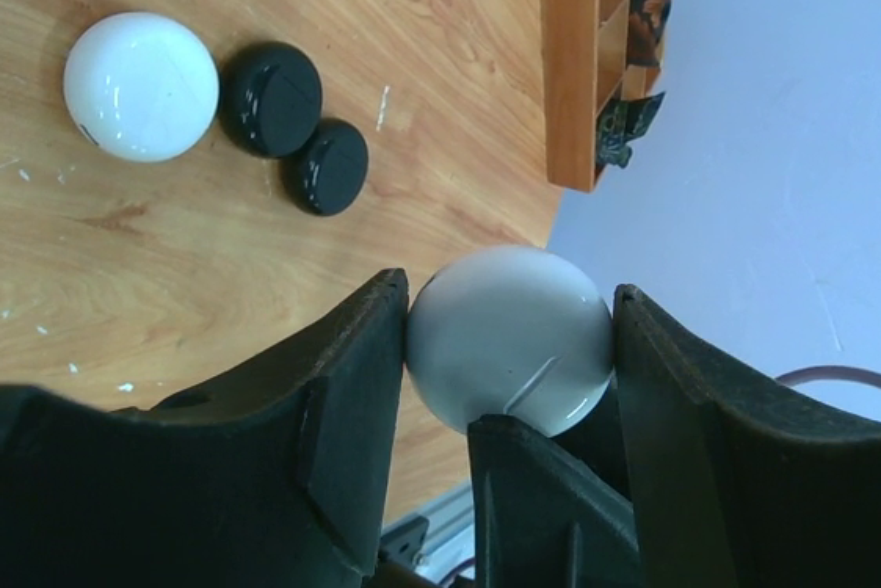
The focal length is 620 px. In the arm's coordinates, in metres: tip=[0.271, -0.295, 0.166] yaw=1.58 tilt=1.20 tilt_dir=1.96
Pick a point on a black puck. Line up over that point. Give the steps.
Black puck: at (273, 96)
Going straight down, the gripper lands at: (82, 174)
Gap right in the image ≈ 0.068 m
Gap up in the image ≈ 0.010 m
Image right, in the arm's axes = (cos(yaw), sin(yaw)) = (cos(1.58), sin(1.58)) = (-0.009, 1.000)
Image up, in the arm's axes = (-sin(yaw), cos(yaw)) = (-1.000, -0.009)
Move = gap right × image right + gap up × image up = 0.068 × (-0.009, 1.000) + 0.010 × (-1.000, -0.009) = (-0.011, 0.068) m
New position = tip + move = (0.271, -0.295) + (-0.011, 0.068) = (0.260, -0.227) m
Length of the move = √((-0.011)² + 0.068²) = 0.069 m
Already lined up (within 0.02 m)? 0.069 ≥ 0.02, so no
